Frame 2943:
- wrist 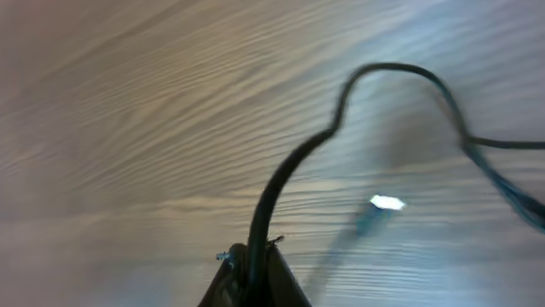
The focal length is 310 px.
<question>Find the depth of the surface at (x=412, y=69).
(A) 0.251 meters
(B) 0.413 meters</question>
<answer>(A) 0.251 meters</answer>
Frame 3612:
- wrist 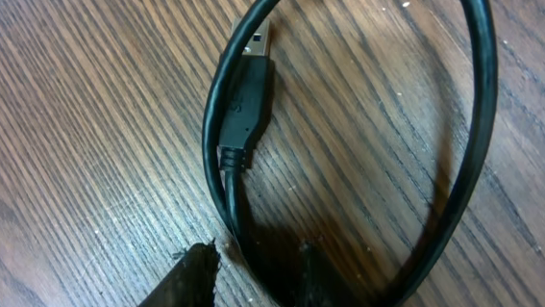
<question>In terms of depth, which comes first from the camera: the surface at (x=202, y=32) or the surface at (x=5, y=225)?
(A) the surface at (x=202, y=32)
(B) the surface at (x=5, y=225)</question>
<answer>(A) the surface at (x=202, y=32)</answer>
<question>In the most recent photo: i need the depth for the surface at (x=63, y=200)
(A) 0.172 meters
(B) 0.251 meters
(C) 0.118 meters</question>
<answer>(C) 0.118 meters</answer>
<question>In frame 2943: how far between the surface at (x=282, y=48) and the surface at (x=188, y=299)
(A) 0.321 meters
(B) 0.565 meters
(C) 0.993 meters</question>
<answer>(A) 0.321 meters</answer>
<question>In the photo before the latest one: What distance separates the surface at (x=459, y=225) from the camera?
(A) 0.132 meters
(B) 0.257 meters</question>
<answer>(B) 0.257 meters</answer>
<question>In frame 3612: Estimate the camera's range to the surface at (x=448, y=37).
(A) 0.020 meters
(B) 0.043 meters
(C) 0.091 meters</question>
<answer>(C) 0.091 meters</answer>
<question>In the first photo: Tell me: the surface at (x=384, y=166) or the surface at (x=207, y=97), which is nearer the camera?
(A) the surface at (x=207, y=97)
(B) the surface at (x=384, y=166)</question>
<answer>(B) the surface at (x=384, y=166)</answer>
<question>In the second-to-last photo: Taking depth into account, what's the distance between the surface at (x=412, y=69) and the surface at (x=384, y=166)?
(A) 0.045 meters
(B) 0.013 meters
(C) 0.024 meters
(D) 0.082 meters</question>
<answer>(D) 0.082 meters</answer>
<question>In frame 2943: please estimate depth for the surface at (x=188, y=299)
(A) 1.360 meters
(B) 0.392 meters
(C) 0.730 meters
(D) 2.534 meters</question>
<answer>(B) 0.392 meters</answer>
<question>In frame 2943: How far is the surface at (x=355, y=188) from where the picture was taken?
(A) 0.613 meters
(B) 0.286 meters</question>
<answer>(B) 0.286 meters</answer>
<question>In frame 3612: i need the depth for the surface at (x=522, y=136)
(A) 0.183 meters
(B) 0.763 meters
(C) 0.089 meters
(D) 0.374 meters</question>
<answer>(C) 0.089 meters</answer>
